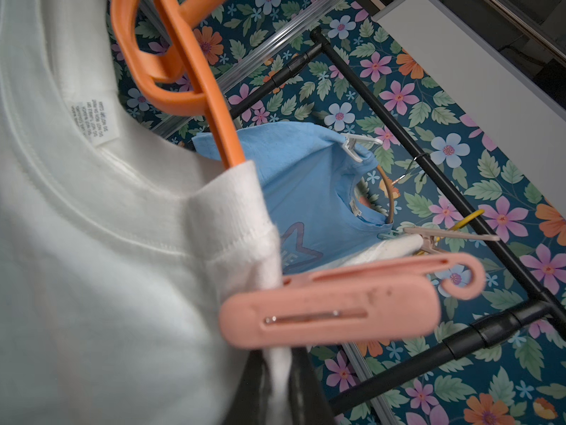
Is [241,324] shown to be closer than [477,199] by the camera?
Yes

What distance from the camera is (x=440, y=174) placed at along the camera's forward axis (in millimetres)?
382

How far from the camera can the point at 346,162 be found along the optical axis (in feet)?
1.154

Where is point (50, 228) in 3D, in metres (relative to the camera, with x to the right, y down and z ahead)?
(-0.100, 0.007, 0.098)

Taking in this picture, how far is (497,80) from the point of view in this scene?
0.715m

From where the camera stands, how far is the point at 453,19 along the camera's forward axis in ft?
2.564

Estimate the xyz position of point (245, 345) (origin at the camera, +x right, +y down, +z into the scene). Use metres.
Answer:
(-0.012, 0.038, 0.074)

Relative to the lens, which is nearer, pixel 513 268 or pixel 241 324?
pixel 241 324

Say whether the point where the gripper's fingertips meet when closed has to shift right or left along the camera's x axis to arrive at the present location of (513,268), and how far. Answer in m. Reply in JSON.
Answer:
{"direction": "right", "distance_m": 0.312}

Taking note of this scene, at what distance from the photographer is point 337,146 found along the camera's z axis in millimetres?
330

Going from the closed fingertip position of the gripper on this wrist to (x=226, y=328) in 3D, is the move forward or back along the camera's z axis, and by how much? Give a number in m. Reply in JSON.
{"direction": "back", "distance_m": 0.020}

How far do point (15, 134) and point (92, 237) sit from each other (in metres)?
0.057

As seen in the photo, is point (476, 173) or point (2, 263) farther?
point (476, 173)

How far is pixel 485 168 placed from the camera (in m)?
0.582

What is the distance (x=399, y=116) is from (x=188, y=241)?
27.73 inches

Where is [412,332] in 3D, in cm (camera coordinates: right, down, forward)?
(3.4, 2.9, 6.5)

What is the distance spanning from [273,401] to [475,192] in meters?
0.688

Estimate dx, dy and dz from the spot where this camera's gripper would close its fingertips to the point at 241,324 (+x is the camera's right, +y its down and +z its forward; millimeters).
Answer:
(-9, -16, -22)

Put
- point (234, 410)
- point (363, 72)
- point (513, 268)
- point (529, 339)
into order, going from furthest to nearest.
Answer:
point (363, 72)
point (529, 339)
point (513, 268)
point (234, 410)

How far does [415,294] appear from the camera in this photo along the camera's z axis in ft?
0.211

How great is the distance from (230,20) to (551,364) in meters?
1.100

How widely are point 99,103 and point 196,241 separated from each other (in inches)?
3.39

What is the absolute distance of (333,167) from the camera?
364 mm

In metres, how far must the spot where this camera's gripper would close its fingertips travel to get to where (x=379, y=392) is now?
0.347

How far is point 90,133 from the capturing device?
108 millimetres

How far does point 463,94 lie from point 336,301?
2.997 feet

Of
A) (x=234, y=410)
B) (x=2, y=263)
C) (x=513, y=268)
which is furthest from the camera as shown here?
(x=513, y=268)
